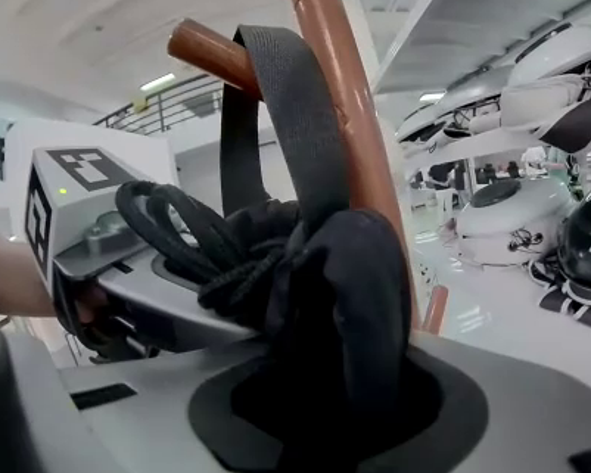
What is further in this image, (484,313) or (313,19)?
(484,313)

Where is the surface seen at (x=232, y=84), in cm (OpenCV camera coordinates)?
(-3.7, -7.9, 10.5)

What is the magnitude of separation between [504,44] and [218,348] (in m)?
1.34

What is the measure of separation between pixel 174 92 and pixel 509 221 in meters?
5.46

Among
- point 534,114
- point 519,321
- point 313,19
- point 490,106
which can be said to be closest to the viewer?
point 313,19

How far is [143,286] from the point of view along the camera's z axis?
0.12 m

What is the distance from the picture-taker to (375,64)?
108.3 cm

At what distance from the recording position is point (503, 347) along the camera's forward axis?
325 millimetres

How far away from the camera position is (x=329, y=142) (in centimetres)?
8.7

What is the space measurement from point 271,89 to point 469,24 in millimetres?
913

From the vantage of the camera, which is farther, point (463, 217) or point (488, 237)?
point (463, 217)

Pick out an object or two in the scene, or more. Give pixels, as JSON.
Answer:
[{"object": "backpack", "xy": [345, 261]}]

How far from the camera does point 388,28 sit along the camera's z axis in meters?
1.52

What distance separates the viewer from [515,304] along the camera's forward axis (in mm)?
402

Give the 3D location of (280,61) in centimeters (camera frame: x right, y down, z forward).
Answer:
(-1.0, -8.0, 8.7)

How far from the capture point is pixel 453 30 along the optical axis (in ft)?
1.48

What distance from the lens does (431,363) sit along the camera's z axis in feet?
0.20
